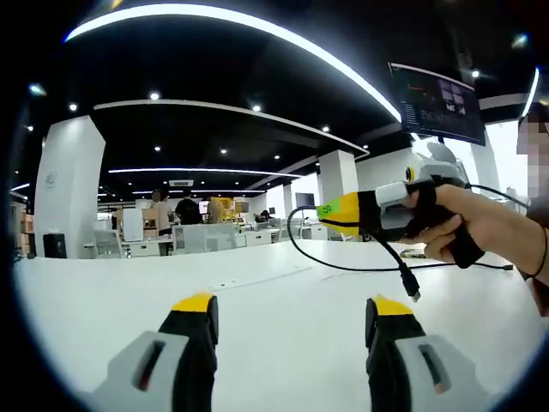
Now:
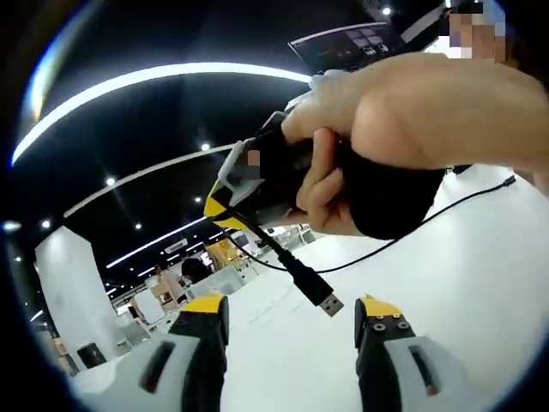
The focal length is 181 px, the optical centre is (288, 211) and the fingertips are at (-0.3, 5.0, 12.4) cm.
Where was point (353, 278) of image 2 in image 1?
[363, 282]
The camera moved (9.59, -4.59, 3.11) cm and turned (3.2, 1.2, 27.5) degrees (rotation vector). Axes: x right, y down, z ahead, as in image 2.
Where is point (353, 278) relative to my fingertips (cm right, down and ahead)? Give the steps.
In image 1: (363, 282)
Lens distortion: too large to triangulate
Estimated depth ≈ 31.0 cm
Right of the camera ≈ 12.4 cm
Down from the camera ≈ 12.7 cm
From the fingertips = (right, down, depth) − fingertips = (12.4, 12.7, 31.0) − (-0.3, 5.0, 12.4) = (12.7, 7.7, 18.6) cm
Is that point where the fingertips would close? no
